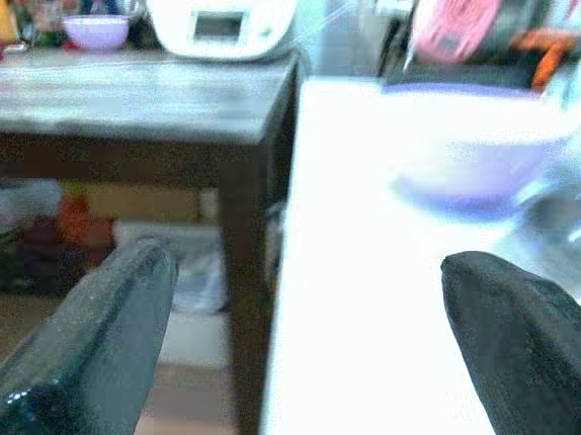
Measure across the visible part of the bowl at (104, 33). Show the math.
Real span: about 13.0 cm
Endpoints: (66, 33), (128, 33)
Span in pixels = 128 - 66 = 62 px
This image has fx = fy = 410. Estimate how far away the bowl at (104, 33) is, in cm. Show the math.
Distance = focal length * real span / span in pixels = 410 * 13.0 / 62 = 86.0 cm
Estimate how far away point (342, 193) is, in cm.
31.2
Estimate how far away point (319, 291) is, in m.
0.209
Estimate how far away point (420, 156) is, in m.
0.267
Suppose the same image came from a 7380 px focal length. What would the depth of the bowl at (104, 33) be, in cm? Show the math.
Distance = focal length * real span / span in pixels = 7380 * 13.0 / 62 = 1547.4 cm
